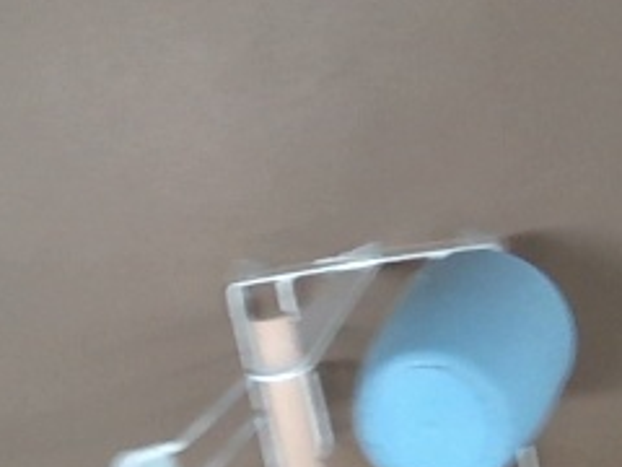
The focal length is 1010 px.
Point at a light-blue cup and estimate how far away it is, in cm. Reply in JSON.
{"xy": [462, 374], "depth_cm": 33.3}
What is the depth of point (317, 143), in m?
0.492
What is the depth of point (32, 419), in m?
0.558
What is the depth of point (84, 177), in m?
0.521
